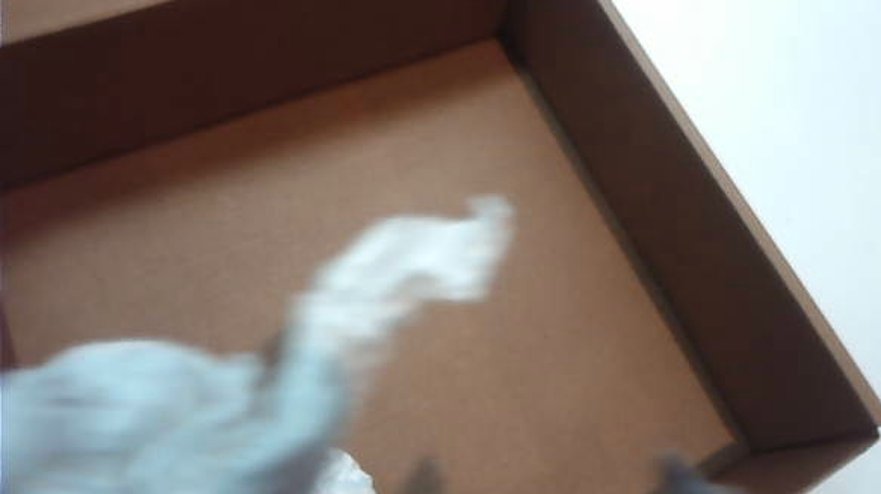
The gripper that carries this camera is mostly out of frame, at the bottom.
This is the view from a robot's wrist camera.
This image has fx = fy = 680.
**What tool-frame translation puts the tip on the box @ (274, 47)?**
Left: 6.3 cm / up: 1.7 cm / forward: 15.2 cm.

